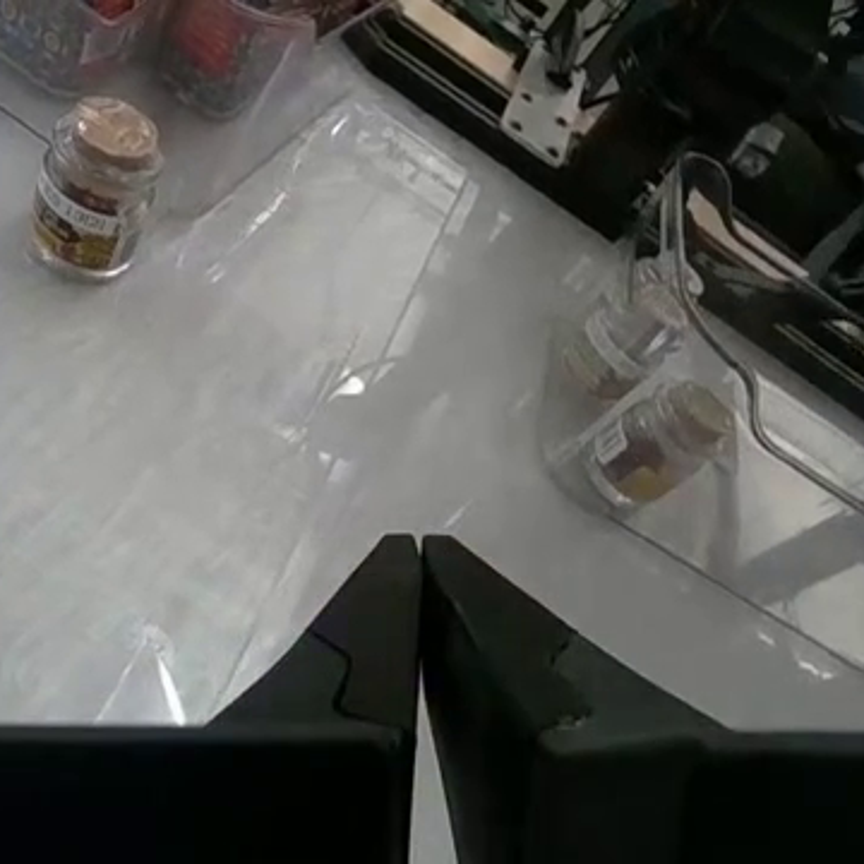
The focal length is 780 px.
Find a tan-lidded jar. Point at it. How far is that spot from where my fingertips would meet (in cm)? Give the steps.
Where the fingertips would meet: at (425, 574), depth ≈ 11.0 cm
Tan-lidded jar: at (94, 195), depth ≈ 27.9 cm
Ahead = object depth - fingertip depth = 27.9 - 11.0 = 16.9 cm
Right of the fingertips ≈ -10.3 cm
Down from the fingertips ≈ -10.7 cm
Distance = √(ahead² + right² + down²) = √(16.9² + (-10.3)² + (-10.7)²) = 22.5 cm
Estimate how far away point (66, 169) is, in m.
0.275
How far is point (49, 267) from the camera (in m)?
0.302
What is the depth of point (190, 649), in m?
0.243
